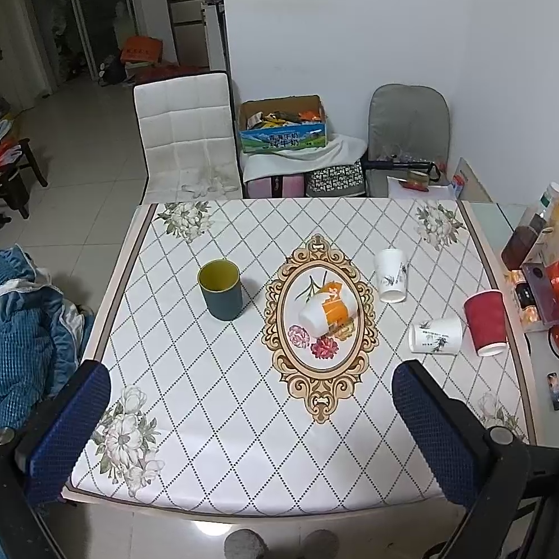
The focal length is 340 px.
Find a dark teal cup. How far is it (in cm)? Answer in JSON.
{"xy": [220, 276], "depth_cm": 60.5}
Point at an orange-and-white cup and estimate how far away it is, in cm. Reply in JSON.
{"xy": [332, 307], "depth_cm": 56.1}
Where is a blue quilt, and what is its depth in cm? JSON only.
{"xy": [17, 345], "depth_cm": 83.5}
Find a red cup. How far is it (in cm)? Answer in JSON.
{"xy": [486, 317], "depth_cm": 52.0}
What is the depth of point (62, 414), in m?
0.077
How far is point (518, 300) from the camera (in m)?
0.564
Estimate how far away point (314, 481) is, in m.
0.435
